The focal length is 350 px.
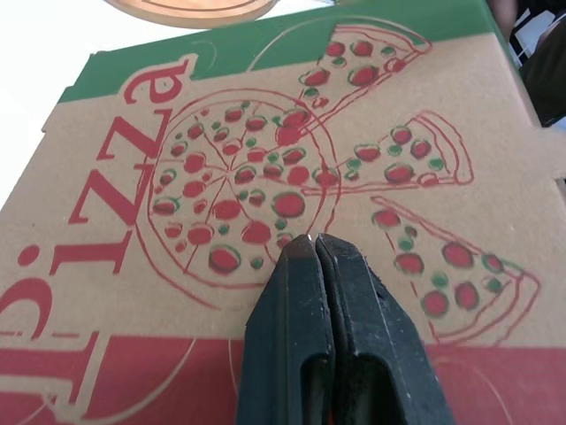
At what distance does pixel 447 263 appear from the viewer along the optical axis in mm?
96

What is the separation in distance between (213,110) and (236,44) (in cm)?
4.2

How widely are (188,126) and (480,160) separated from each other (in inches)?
4.42

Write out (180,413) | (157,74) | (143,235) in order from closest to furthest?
(180,413) → (143,235) → (157,74)

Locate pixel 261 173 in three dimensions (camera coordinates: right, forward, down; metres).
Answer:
(-0.008, 0.128, -0.014)

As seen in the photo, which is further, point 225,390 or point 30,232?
point 30,232

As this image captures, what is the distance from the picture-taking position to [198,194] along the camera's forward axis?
12.9 centimetres

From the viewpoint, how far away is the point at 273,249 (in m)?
0.11

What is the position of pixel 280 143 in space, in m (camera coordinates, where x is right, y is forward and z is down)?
(-0.001, 0.133, -0.026)

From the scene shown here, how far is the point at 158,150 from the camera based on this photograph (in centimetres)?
14.6

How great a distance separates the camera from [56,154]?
156 millimetres

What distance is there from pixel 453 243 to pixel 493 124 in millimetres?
46

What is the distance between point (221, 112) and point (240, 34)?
0.163 ft

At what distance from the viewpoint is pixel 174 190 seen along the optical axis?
132 mm

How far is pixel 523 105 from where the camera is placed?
116 millimetres

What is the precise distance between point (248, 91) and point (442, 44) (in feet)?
0.27

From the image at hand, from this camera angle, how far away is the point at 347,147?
0.12 meters

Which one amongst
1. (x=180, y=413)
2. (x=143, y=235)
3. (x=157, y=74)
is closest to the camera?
(x=180, y=413)

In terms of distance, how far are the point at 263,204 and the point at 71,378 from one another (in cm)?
7.7

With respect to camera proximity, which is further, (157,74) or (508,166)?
(157,74)

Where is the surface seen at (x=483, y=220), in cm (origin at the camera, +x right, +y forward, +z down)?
(5.7, 10.0, 0.2)

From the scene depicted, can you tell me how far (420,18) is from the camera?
14.8cm
